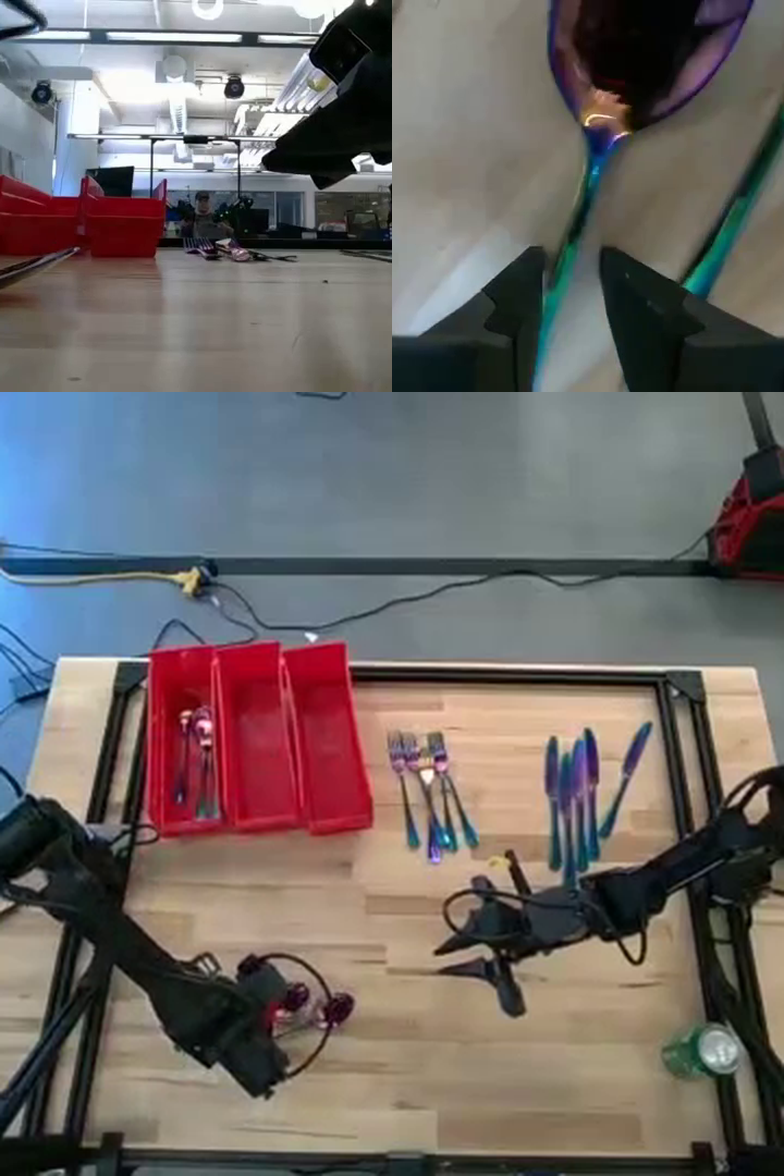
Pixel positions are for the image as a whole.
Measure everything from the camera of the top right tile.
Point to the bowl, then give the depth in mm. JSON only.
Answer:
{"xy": [647, 54], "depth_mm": 97}

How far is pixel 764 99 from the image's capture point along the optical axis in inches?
4.38

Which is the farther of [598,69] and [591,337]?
[591,337]

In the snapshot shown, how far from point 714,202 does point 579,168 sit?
4.6 centimetres

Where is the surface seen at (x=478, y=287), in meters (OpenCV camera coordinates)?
(-0.041, 0.034, 0.126)

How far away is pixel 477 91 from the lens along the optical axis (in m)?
0.105

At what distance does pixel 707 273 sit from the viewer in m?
0.128

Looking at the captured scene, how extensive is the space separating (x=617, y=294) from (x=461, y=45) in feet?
0.272

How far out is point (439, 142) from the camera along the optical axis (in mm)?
109

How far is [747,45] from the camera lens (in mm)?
106

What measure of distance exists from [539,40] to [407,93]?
44mm

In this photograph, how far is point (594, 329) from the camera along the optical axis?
0.442ft

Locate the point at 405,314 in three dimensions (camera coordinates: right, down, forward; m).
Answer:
(-0.071, 0.046, 0.128)

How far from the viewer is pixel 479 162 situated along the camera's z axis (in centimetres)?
11.2

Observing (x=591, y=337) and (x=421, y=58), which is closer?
(x=421, y=58)

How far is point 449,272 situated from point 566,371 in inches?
2.44

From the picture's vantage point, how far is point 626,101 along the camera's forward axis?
0.102 meters
